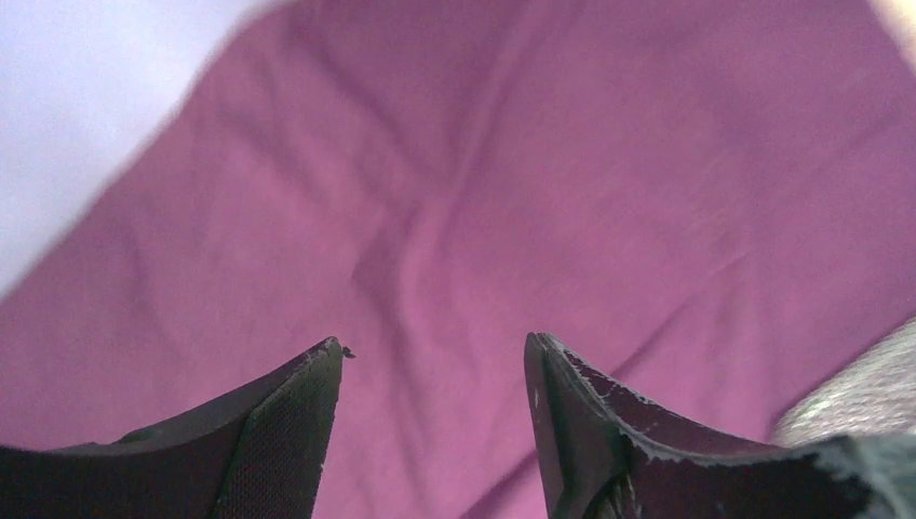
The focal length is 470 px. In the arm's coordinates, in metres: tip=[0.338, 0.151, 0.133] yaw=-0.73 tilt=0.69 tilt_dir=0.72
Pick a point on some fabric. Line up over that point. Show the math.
Fabric: pixel (440, 177)
Spot straight below the gripper: (427, 269)
Error right in the picture ~ 0.007 m
Error up in the picture ~ 0.053 m
Picture right, in the arm's axes = (cos(yaw), sin(yaw)) = (cos(-0.73), sin(-0.73)) = (0.745, -0.667)
Picture up, in the arm's axes = (-sin(yaw), cos(yaw)) = (0.667, 0.745)
Move = error right * picture right + error up * picture up = 0.007 * (0.745, -0.667) + 0.053 * (0.667, 0.745) = (0.041, 0.035) m
New position = tip + move = (0.338, 0.151) + (0.041, 0.035) = (0.379, 0.186) m
Distance to move = sqrt(0.041**2 + 0.035**2) = 0.054 m
Lined up before the move (within 0.02 m)? 0.054 >= 0.02, so no
